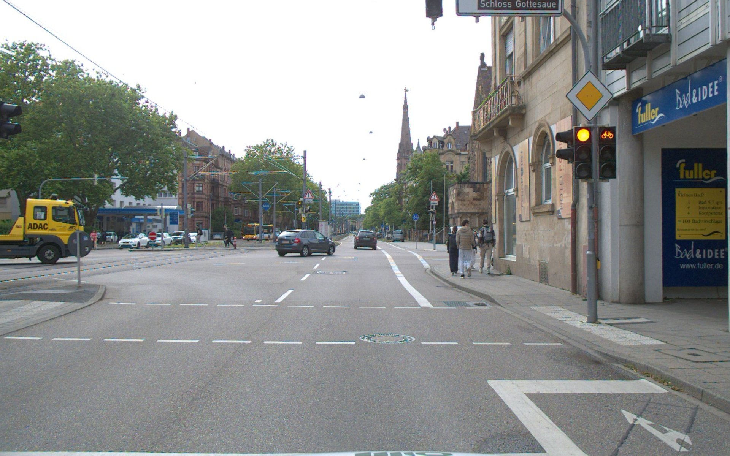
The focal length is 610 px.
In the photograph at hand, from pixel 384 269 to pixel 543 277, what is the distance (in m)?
8.80

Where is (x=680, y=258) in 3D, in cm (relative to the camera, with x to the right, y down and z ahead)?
(623, 65, 1234)

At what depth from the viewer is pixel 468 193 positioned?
237 ft

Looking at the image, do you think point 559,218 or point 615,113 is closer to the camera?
point 615,113

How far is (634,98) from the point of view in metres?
12.1

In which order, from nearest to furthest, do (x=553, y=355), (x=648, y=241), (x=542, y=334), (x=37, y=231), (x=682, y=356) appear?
(x=682, y=356) < (x=553, y=355) < (x=542, y=334) < (x=648, y=241) < (x=37, y=231)

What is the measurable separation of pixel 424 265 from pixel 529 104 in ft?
37.5

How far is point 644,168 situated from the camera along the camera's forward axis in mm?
12150

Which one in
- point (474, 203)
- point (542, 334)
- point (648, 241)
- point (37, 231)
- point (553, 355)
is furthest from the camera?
point (474, 203)

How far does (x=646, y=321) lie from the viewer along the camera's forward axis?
9896 millimetres

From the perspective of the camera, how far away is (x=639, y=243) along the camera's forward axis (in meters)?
12.1

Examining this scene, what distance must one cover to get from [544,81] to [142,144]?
63.3 m

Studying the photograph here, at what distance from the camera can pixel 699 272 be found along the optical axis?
12353 millimetres

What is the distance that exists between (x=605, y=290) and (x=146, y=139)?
221 ft

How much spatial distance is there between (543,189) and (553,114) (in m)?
2.31

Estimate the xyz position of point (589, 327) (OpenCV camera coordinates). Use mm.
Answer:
(3381, 1529, 9517)

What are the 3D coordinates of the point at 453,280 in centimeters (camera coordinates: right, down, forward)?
(255, 167, 1908)

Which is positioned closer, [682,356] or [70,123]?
[682,356]

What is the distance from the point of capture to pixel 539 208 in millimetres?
16178

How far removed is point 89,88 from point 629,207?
64.0 m

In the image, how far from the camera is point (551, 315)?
1083 cm

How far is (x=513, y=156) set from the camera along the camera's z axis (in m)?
19.0

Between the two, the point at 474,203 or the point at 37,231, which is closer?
the point at 37,231
